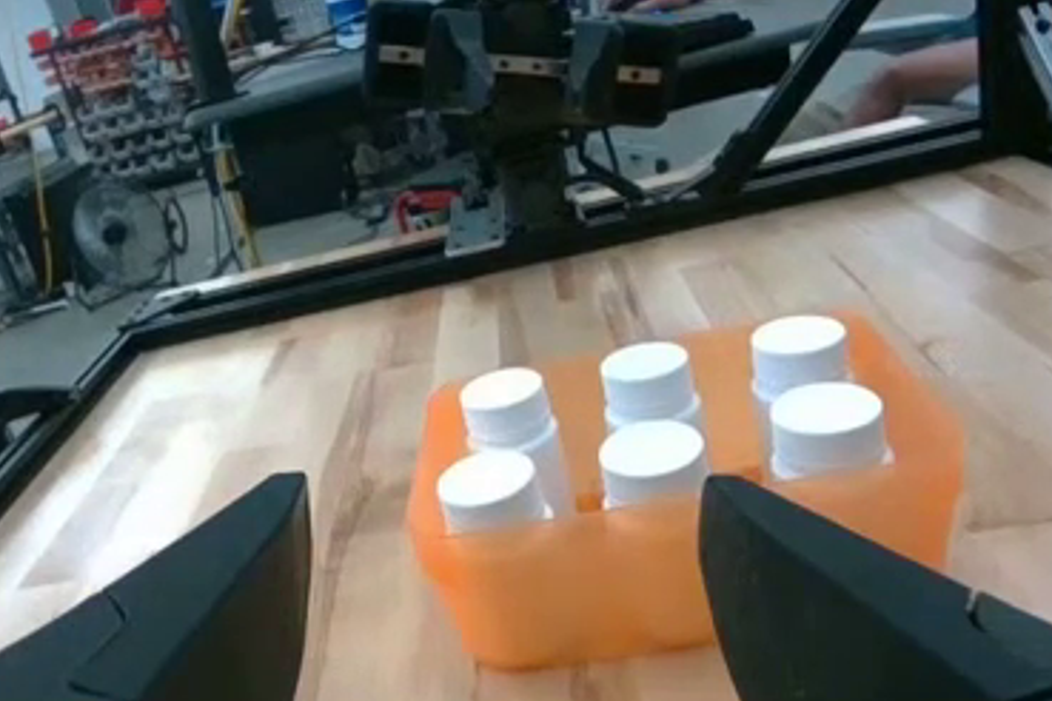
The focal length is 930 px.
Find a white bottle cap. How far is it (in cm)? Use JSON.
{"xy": [654, 454], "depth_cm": 31.8}
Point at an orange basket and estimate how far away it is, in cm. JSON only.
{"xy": [571, 588], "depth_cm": 32.0}
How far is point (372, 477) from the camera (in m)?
0.49
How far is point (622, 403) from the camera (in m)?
0.37
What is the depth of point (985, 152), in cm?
66.1
